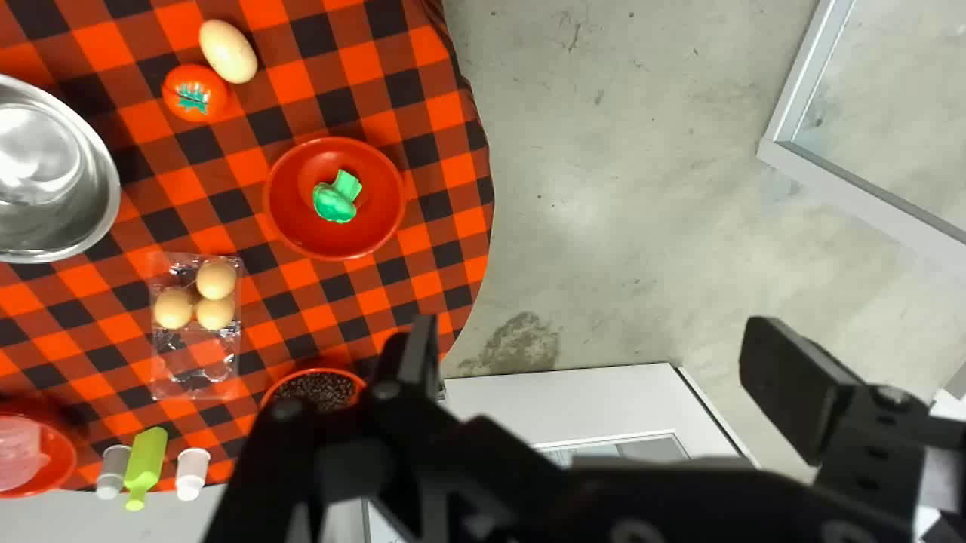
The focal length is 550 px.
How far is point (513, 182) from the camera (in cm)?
134.4
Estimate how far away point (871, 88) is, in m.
1.36
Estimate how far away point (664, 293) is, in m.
1.67
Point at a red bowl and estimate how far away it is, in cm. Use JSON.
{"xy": [327, 240], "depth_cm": 69.3}
